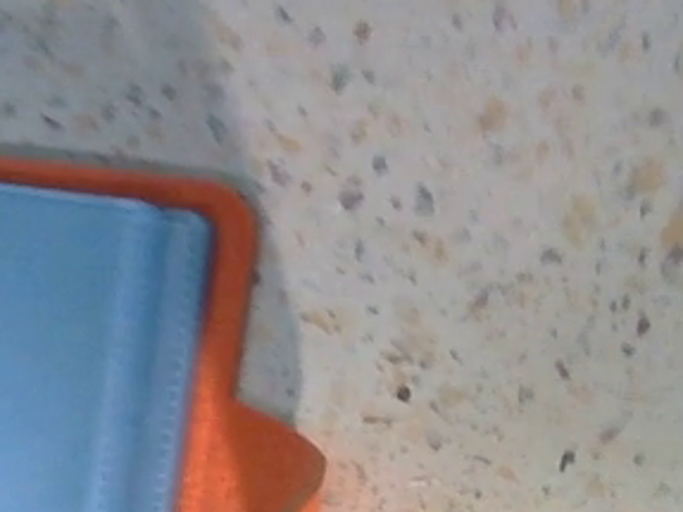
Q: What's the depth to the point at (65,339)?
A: 13.3 centimeters
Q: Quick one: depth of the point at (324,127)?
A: 13.2 centimeters
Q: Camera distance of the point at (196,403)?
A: 13.2 centimeters
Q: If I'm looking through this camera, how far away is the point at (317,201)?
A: 13.1 centimeters
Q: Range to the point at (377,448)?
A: 12.6 centimeters
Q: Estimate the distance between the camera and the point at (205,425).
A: 13.2 centimeters
